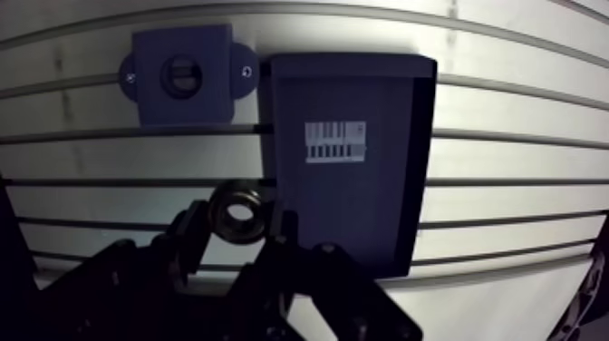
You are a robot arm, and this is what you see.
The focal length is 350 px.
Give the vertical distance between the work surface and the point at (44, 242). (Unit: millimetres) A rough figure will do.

0 mm

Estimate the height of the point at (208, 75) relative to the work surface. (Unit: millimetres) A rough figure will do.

26 mm

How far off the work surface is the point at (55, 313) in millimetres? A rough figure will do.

215 mm

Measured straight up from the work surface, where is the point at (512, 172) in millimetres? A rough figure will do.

0 mm

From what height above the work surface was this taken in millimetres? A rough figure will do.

277 mm

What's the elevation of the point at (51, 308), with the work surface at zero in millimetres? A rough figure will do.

215 mm

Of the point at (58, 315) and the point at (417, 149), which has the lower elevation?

The point at (417, 149)

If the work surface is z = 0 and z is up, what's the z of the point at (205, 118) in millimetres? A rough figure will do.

26 mm

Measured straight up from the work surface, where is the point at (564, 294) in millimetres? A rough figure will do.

16 mm

